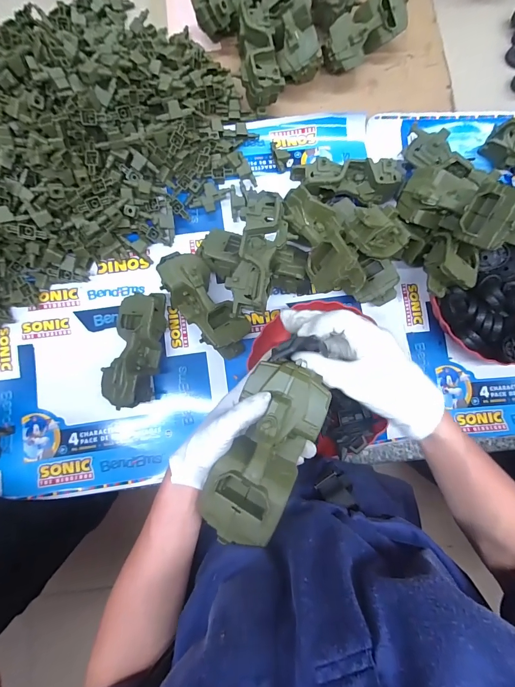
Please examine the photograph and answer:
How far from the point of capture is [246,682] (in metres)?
0.184

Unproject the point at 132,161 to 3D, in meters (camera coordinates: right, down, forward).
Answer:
(-0.212, -0.309, 0.569)

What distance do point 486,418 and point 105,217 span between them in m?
0.735

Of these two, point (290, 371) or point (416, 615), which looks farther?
point (290, 371)

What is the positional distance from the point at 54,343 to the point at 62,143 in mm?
322

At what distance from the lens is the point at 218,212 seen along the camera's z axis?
24.56 inches

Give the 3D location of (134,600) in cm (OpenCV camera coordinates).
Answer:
(-11.5, 23.9, 31.2)

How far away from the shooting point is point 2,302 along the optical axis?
56.6 cm

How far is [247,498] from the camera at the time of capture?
0.338 metres

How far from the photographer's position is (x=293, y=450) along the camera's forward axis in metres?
0.344

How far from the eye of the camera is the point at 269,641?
20.4cm

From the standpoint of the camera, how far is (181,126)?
1.908 feet

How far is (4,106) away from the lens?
1.679ft

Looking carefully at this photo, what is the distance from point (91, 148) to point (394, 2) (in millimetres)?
606

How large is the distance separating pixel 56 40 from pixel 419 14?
0.693 meters

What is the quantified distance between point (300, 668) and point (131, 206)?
2.027 ft

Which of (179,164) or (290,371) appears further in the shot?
(179,164)

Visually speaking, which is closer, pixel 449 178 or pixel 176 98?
pixel 449 178

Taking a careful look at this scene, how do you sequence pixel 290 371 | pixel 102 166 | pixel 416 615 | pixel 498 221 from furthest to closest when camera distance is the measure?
pixel 102 166 → pixel 498 221 → pixel 290 371 → pixel 416 615

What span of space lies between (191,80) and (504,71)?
62.7 cm

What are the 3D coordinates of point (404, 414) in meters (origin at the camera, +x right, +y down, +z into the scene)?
(0.139, 0.067, 0.318)

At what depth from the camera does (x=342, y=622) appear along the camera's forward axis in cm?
20.3

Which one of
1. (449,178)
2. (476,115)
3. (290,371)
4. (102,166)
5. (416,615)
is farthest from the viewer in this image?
(476,115)
